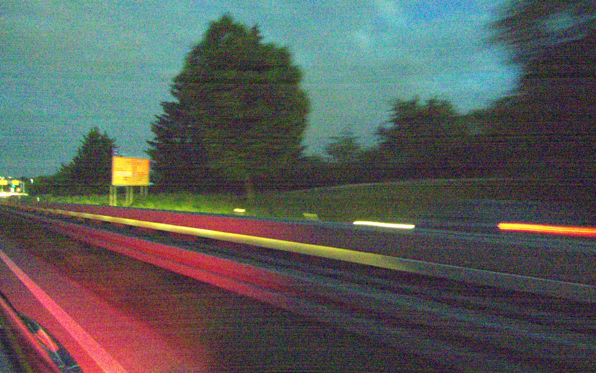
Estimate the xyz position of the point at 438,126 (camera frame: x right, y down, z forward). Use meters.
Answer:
(17.27, -6.74, 36.77)

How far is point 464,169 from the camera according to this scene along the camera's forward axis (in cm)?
2040

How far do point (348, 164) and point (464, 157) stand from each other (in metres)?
8.99

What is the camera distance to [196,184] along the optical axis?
4060 centimetres

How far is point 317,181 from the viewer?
28079 mm

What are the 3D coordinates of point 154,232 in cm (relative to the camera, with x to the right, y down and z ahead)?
(-542, 181, 1211)

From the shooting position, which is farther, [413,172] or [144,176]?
[144,176]

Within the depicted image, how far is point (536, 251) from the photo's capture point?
20.2ft

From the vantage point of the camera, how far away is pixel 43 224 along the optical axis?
29.8 ft

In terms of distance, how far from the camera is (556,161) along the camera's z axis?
11.7 metres

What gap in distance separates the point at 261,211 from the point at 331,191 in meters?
5.30

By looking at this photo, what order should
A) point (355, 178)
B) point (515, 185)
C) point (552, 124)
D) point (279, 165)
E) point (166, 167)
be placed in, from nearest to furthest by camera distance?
point (552, 124)
point (515, 185)
point (279, 165)
point (355, 178)
point (166, 167)

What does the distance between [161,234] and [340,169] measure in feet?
58.0

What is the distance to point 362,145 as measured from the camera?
27113mm

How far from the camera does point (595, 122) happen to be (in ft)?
35.8

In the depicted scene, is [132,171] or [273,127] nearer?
[273,127]

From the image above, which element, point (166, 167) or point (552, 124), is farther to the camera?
point (166, 167)

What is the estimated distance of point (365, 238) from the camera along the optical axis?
457 inches

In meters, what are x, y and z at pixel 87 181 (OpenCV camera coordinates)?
(-40.66, -0.74, 61.23)

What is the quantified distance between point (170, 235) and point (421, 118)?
1420 inches

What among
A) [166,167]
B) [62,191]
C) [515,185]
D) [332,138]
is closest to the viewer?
[515,185]

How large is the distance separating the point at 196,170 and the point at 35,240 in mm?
35111

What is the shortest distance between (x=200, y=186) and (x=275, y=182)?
13.5 meters
